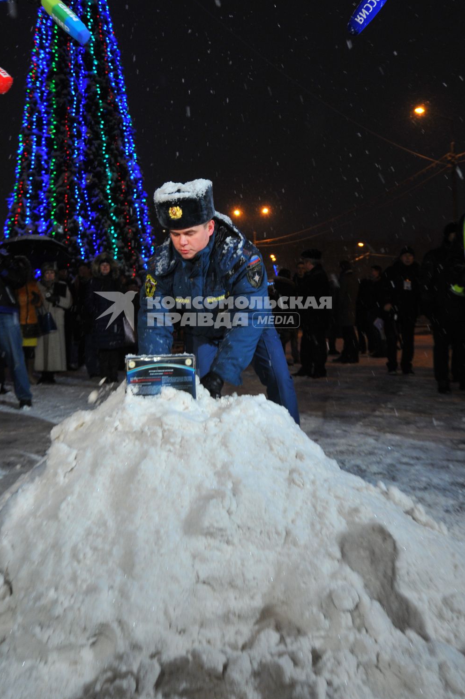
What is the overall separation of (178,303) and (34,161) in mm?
15135

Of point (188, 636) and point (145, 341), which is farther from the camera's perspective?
point (145, 341)

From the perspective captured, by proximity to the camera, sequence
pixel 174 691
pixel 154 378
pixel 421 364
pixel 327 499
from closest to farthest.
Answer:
pixel 174 691 < pixel 327 499 < pixel 154 378 < pixel 421 364

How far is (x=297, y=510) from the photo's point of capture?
6.44 feet

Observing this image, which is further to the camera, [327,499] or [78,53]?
[78,53]

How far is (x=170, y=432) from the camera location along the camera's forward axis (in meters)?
2.09

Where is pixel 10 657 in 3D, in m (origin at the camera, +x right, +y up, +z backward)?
(-0.68, -0.94, -1.64)

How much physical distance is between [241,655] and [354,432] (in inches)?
138

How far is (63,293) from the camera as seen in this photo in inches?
374

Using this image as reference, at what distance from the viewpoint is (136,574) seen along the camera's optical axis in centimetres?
178

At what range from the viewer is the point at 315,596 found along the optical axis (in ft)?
5.73

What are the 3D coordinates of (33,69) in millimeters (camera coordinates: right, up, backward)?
(-6439, 9054, -16010)

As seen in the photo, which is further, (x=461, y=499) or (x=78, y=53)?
(x=78, y=53)

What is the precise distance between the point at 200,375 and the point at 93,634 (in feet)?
7.09

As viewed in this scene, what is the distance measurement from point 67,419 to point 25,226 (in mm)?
15360

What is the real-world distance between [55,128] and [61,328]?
10696 mm

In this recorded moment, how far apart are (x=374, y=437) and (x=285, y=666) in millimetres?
3419

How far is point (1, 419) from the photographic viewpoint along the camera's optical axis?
5854 mm

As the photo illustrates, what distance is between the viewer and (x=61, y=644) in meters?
1.66

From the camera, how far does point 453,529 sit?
2.68 m

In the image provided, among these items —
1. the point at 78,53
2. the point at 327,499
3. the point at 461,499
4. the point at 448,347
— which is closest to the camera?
the point at 327,499

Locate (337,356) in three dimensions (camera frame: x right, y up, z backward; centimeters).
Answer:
(284, -15, -1427)

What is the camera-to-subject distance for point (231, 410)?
226 cm
